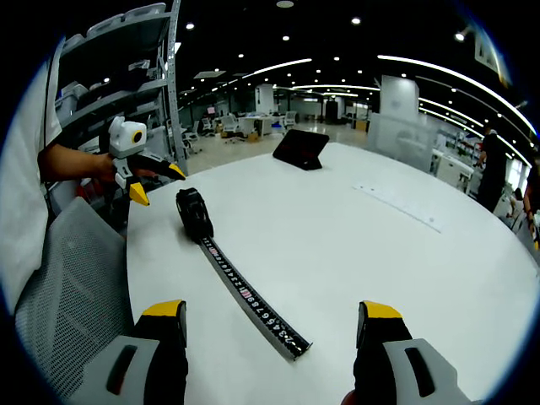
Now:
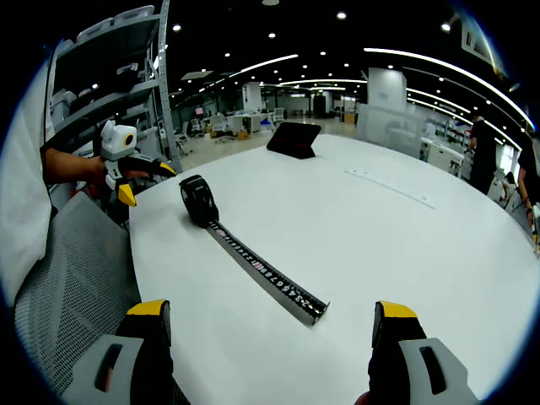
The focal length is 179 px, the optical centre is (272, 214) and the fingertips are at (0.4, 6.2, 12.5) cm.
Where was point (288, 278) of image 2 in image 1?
[274, 311]
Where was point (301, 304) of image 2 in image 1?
[284, 339]
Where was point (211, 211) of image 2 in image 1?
[205, 226]
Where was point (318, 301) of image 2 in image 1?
[302, 339]
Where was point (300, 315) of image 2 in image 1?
[282, 350]
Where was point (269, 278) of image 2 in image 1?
[255, 309]
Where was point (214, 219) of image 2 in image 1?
[208, 235]
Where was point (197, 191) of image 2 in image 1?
[191, 207]
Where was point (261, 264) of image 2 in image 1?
[249, 292]
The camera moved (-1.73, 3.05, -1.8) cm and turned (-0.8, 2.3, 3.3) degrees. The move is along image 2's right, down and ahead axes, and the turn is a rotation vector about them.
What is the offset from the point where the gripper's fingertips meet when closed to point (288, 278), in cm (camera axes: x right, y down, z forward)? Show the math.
In image 1: (274, 311)
Lens distortion: too large to triangulate
Estimated depth: about 20.3 cm
Right of the camera: about 1.9 cm
Down from the camera: about 7.7 cm
Offset = (right, down, depth) - fingertips = (1.9, 7.7, 20.3) - (0.4, 6.2, 12.5) = (1.5, 1.5, 7.8) cm
Between the fingers? no
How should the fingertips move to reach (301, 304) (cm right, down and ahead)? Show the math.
In image 1: (284, 339)
Lens distortion: too large to triangulate
Estimated depth: about 17.5 cm
Right of the camera: about 3.2 cm
Down from the camera: about 9.7 cm
Offset = (right, down, depth) - fingertips = (3.2, 9.7, 17.5) - (0.4, 6.2, 12.5) = (2.8, 3.5, 5.0) cm
Between the fingers? no
